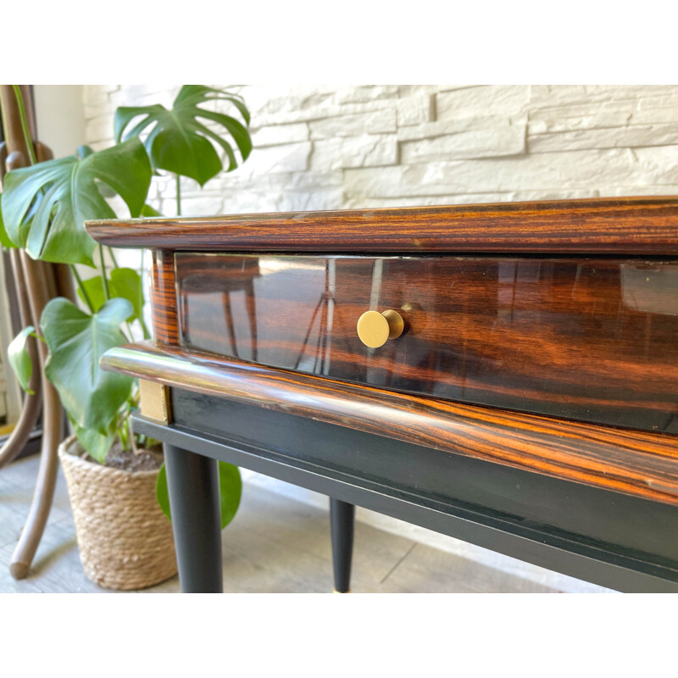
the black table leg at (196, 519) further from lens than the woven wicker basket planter no
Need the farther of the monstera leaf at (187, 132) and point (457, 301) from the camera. the monstera leaf at (187, 132)
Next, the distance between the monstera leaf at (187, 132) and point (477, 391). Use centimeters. 73.4 centimeters
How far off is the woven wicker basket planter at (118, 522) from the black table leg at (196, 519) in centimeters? 45.4 centimeters
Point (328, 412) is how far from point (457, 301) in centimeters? 17.4 centimeters
